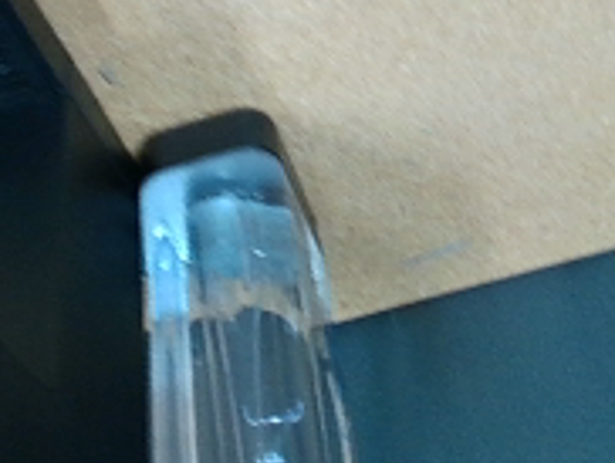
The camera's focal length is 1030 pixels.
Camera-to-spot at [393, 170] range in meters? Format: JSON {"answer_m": 0.588}
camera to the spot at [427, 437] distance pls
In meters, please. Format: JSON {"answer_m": 0.634}
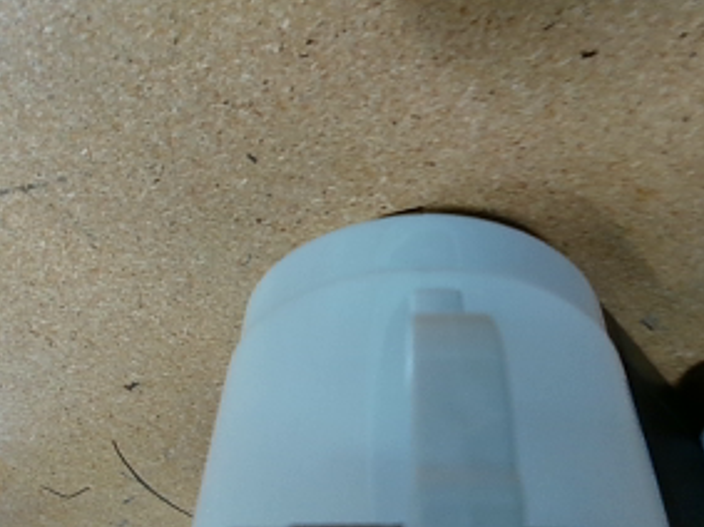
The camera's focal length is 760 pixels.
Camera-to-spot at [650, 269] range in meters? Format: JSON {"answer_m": 0.320}
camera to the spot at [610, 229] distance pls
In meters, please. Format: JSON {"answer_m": 0.303}
